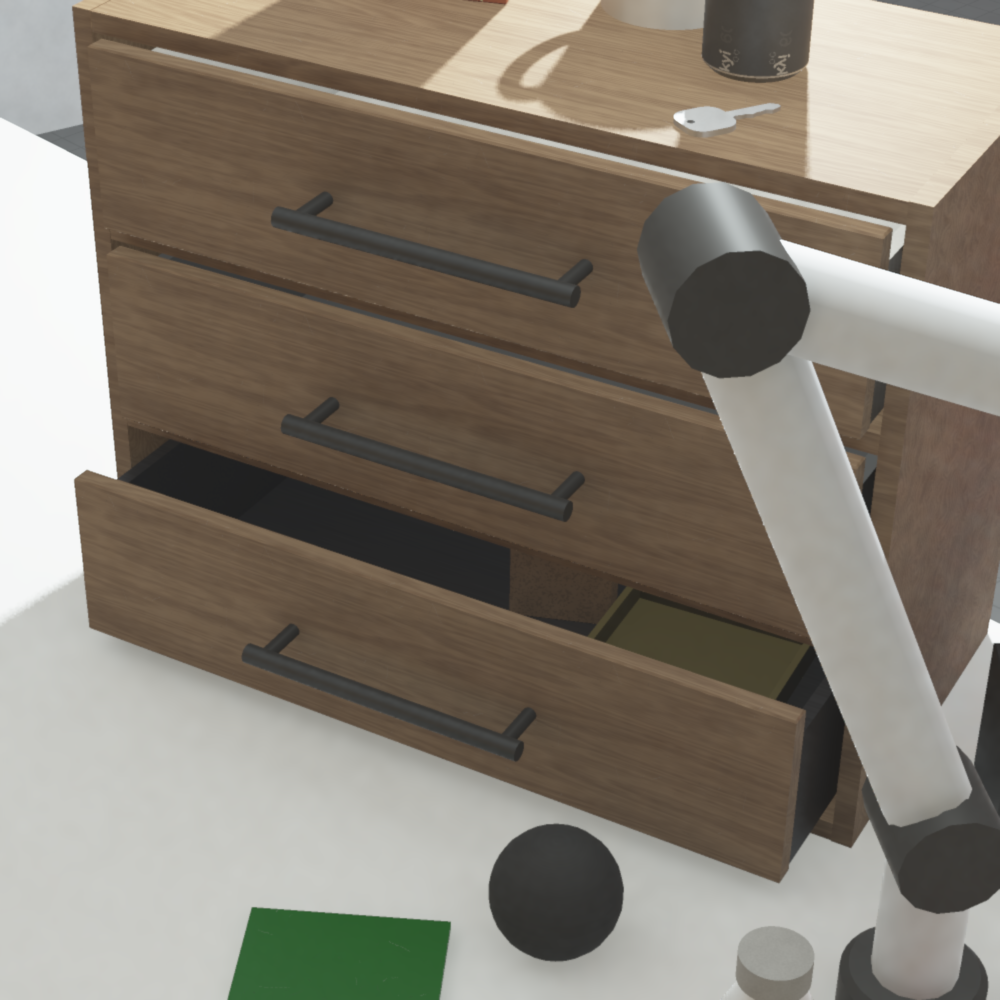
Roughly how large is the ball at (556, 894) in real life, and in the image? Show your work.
True size ≈ 6.6 cm
Endpoints: (556, 824), (556, 961)
Apparent size = 961 - 824 = 137 px
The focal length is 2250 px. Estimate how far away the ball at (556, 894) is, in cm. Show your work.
Depth = focal length × true size / apparent size = 2250 × 6.6 / 137 = 108.4 cm
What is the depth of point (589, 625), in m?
1.327
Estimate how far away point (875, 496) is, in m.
1.073
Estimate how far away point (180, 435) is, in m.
1.273
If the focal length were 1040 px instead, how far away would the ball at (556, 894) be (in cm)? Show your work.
Depth = focal length × true size / apparent size = 1040 × 6.6 / 137 = 50.1 cm
